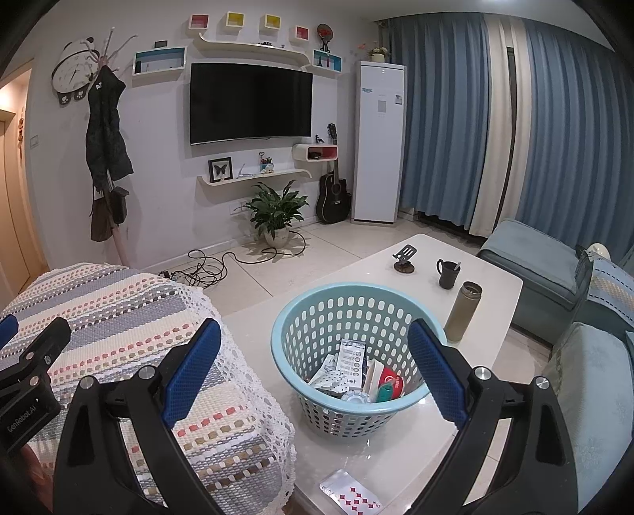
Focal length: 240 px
Between the point at x=130, y=166 and the dark mug at x=447, y=273, the one more in the foreground is the dark mug at x=447, y=273.
From the tall metal flask at x=461, y=311 to the white glossy worktop at x=495, y=285 it is 49 centimetres.
The distance between the camera and the tall metal flask at x=461, y=311 comes out to 59 centimetres.
